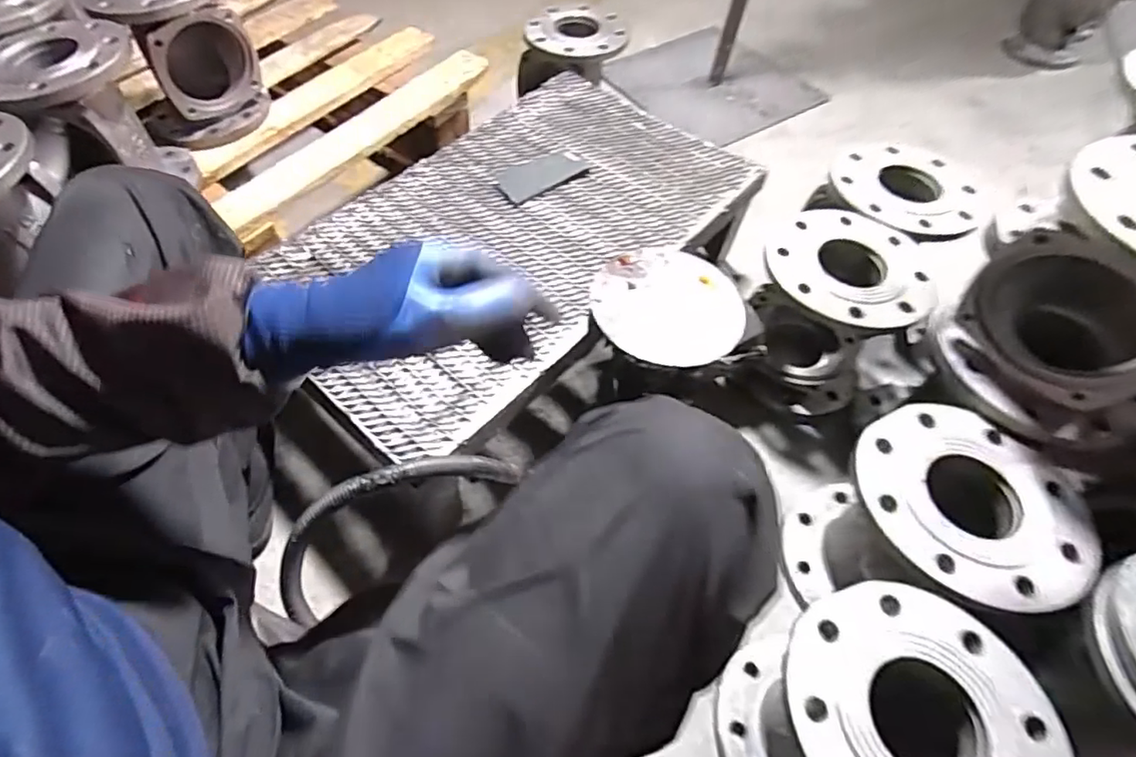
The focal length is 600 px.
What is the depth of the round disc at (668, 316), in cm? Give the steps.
Edge pixels: (590, 308), (746, 309)
True size ≈ 17.8 cm
Size in the image = √((746 − 590)² + (309 − 308)²) = 156 px
Depth = focal length × true size / size in the image = 600 × 17.8 / 156 = 68.5 cm
